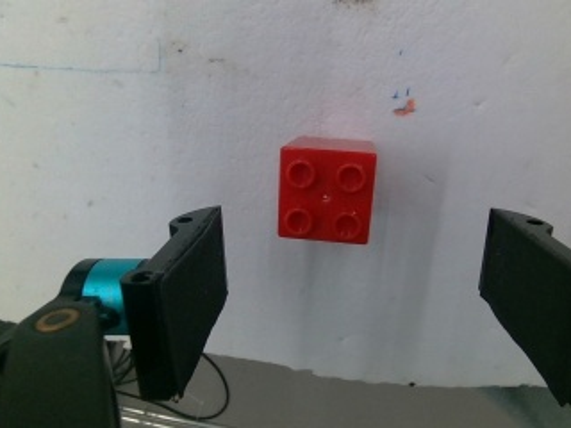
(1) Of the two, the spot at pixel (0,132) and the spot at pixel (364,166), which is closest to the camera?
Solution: The spot at pixel (364,166)
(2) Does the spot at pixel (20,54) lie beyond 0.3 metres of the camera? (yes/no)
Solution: No
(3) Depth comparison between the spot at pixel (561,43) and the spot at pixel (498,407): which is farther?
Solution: The spot at pixel (498,407)
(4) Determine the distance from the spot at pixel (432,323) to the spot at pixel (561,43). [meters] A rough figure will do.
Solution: 0.12 metres
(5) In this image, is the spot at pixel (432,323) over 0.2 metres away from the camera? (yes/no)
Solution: No
